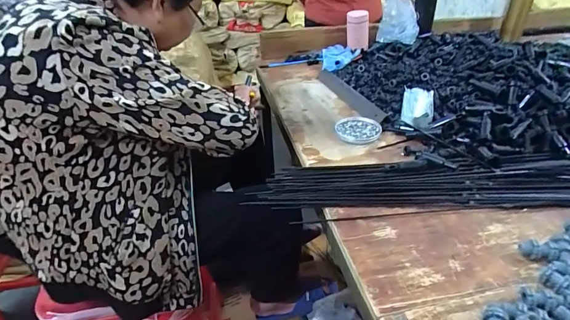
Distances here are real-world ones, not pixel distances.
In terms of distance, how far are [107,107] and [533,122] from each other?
71.5 centimetres

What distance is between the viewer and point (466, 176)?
55.7cm

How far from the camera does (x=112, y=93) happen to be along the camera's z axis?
1.746ft

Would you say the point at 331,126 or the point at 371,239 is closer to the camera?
the point at 371,239

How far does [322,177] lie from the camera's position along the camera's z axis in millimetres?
583

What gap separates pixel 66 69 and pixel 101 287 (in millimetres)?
396

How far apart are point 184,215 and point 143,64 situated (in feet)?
0.959

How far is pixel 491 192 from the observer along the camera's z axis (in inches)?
20.90

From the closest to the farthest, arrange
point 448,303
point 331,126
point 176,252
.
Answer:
point 448,303 < point 176,252 < point 331,126

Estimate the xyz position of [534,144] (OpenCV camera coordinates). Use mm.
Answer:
(432, -27, 617)

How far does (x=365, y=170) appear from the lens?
0.594 meters

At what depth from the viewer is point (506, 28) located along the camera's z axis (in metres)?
1.102

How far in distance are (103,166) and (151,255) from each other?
18.1cm

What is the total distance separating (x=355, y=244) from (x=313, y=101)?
448 millimetres

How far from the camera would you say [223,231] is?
0.703 metres

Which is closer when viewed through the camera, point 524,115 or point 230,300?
point 524,115

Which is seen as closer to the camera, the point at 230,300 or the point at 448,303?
the point at 448,303

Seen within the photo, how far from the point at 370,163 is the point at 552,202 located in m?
0.267

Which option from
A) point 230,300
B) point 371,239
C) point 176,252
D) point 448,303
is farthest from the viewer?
point 230,300

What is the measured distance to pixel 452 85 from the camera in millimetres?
755

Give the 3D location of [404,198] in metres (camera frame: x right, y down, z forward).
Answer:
(0.181, 0.058, 0.538)

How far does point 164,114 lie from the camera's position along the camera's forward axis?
21.38 inches

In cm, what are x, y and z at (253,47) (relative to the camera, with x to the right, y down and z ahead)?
(-19.6, -70.7, 223.9)
